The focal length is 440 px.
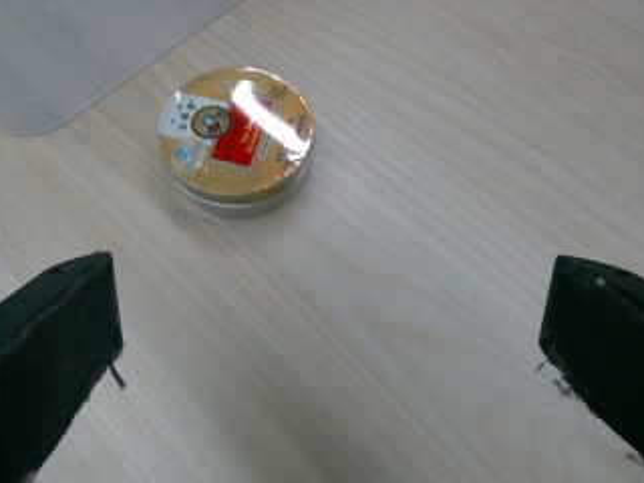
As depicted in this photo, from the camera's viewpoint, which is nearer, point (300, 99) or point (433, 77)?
point (300, 99)

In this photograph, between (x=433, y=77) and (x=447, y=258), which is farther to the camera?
(x=433, y=77)

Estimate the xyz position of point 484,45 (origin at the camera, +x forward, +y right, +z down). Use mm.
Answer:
(254, 91, -112)

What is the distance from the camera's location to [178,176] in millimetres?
182

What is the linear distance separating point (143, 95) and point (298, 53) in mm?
87

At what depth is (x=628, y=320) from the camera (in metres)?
0.074

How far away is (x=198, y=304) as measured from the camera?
0.185 meters

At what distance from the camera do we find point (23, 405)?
0.193 ft

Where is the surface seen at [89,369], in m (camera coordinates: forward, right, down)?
(0.075, -0.042, 0.023)

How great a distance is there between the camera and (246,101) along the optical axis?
19.9 cm

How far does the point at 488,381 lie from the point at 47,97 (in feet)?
0.829

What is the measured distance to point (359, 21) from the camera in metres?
0.255

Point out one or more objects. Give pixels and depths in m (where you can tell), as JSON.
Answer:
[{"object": "clear box", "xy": [47, 55]}, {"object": "tin", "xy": [234, 139], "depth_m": 0.191}]

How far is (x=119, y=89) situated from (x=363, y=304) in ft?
0.553

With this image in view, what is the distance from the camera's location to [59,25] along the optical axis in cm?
23.9

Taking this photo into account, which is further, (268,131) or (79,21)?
(79,21)

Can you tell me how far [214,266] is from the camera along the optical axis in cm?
19.2

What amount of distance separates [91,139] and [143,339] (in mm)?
106
